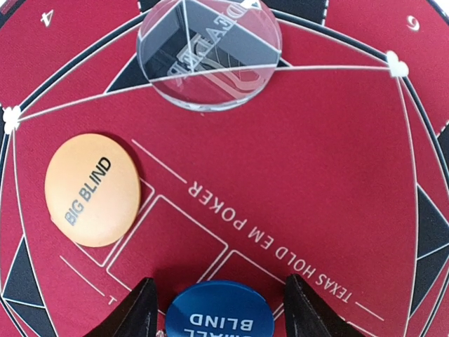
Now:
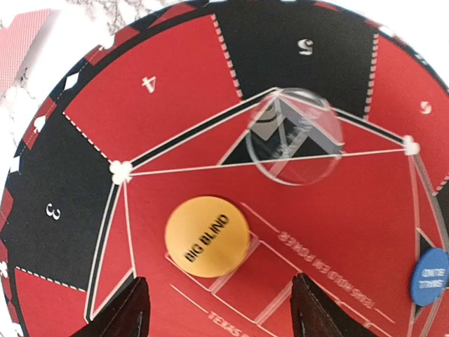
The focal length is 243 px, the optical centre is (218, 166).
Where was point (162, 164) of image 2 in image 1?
[47, 102]
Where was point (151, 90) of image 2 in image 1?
[47, 24]
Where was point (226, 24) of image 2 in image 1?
out of view
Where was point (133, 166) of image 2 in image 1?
[21, 110]
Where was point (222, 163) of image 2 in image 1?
[109, 89]
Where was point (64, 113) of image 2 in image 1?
out of view
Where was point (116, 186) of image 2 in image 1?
[7, 136]
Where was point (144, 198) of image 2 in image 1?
[29, 146]
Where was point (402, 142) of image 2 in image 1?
[384, 59]
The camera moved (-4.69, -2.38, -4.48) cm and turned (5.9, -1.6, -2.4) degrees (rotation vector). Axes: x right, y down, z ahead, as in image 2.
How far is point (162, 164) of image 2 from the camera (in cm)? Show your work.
Same point in image 1: (47, 102)
Lens distortion: too large to triangulate
Depth ≈ 14.7 cm
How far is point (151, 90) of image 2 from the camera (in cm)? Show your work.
Same point in image 1: (47, 24)
Lens distortion: too large to triangulate
Depth ≈ 15.4 cm
